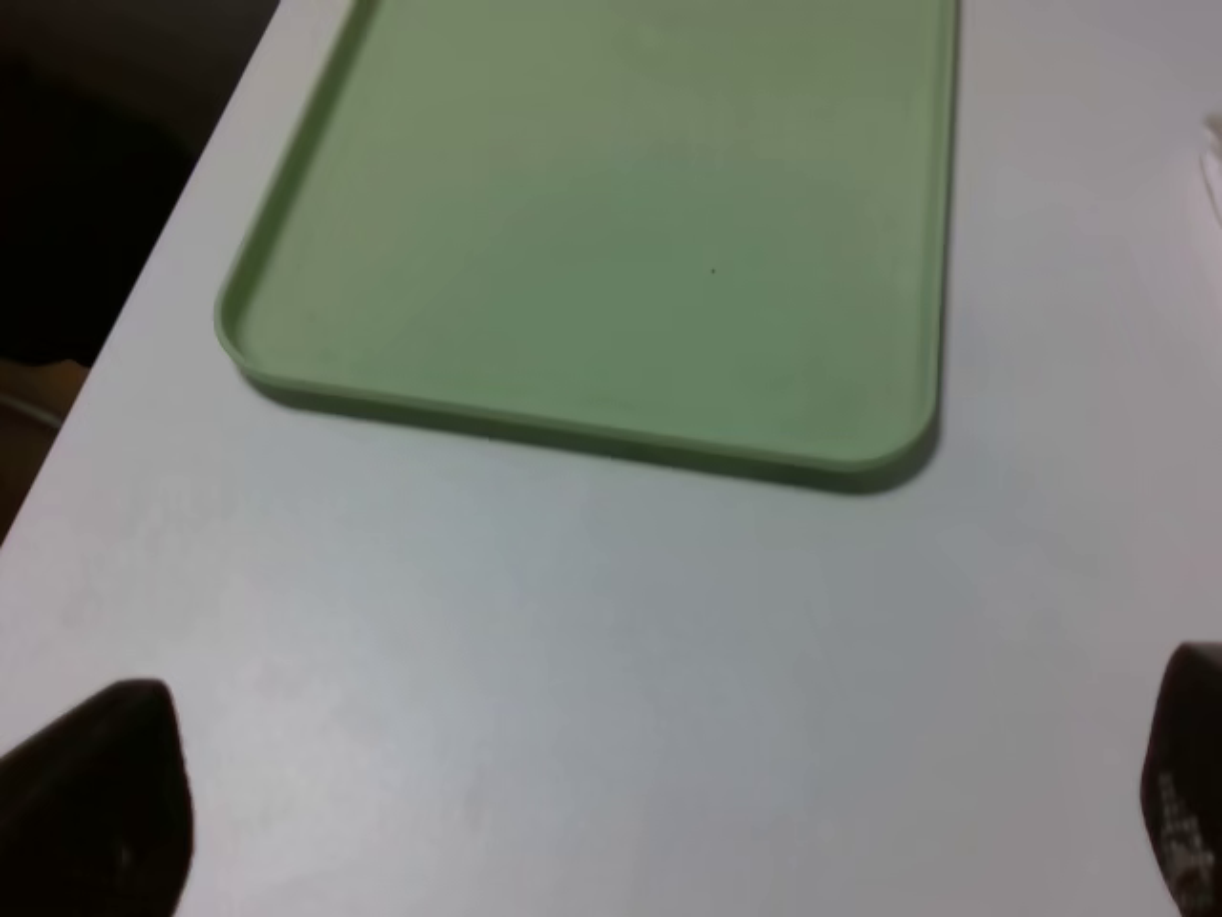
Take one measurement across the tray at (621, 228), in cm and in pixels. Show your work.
Actual size: about 24.1 cm
Edges: (262, 209), (944, 245)
Size in pixels = sqrt((944 - 262)^2 + (245 - 209)^2) = 683 px
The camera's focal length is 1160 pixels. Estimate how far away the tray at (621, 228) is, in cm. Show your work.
Distance = focal length * actual size / size in pixels = 1160 * 24.1 / 683 = 40.9 cm
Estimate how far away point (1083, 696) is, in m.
0.330
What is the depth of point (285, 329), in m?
0.395
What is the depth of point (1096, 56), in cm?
45.9
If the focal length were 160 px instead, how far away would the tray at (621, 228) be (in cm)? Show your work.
Distance = focal length * actual size / size in pixels = 160 * 24.1 / 683 = 5.6 cm
